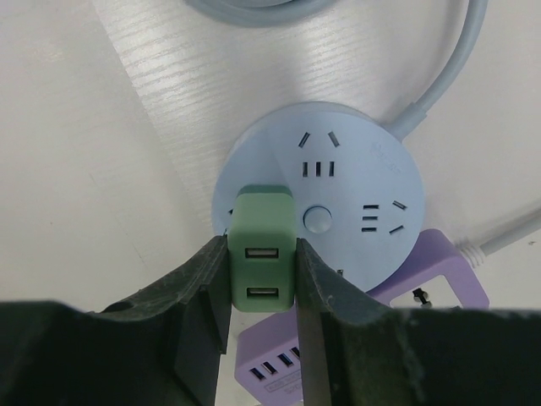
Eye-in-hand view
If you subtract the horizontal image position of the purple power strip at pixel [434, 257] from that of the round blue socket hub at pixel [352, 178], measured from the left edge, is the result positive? No.
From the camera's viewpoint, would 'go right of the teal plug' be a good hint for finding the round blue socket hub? Yes.
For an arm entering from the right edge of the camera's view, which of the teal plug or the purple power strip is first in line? The purple power strip.
